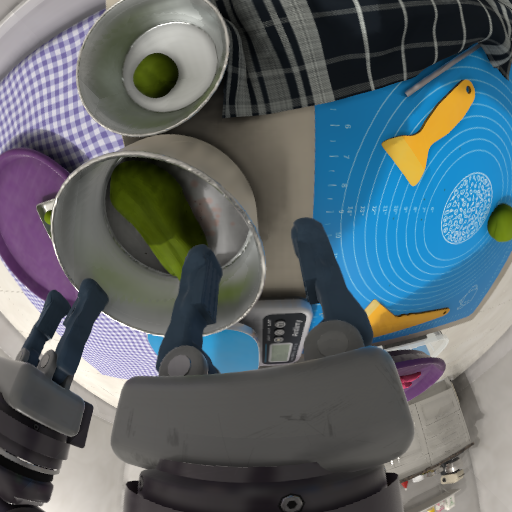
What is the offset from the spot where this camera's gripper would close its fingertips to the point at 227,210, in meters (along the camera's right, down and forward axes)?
(-0.023, -0.035, 0.069)

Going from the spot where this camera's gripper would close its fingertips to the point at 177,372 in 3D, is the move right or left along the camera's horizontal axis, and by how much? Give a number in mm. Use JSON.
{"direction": "left", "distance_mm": 25}

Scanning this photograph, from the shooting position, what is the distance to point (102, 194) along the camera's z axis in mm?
174

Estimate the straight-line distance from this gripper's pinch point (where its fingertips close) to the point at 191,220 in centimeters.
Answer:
8.6

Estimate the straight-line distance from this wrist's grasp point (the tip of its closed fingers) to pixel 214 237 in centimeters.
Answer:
9.4

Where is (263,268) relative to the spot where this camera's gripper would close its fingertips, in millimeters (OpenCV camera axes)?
(5, 11, 15)

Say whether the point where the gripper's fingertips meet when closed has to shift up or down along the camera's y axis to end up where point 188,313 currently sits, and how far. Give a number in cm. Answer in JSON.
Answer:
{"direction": "down", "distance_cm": 2.7}

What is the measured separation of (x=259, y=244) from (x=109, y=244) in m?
0.163

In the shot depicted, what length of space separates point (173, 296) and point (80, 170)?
0.153m

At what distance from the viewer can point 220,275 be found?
0.408ft

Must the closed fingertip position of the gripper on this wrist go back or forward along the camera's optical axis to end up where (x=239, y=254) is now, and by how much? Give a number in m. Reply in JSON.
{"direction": "forward", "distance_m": 0.099}

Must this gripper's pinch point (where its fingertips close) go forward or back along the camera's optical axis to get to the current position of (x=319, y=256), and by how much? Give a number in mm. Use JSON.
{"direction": "back", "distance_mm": 29}

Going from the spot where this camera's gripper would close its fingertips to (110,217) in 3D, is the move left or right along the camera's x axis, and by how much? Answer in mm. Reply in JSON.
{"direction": "left", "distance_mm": 138}

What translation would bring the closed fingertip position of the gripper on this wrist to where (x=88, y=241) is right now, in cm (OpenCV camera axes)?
(-14.6, -0.9, 4.3)

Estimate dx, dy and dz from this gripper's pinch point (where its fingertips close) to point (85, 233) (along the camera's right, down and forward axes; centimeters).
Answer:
(-14.5, -1.6, 3.8)

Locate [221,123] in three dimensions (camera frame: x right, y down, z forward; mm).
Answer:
(-25, -97, 149)

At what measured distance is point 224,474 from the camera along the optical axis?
0.027 metres

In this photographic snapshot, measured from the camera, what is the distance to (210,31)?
0.096 metres

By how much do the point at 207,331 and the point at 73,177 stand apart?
150 millimetres

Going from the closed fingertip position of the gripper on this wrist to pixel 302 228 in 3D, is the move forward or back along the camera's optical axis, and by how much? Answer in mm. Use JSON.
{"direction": "back", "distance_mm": 18}
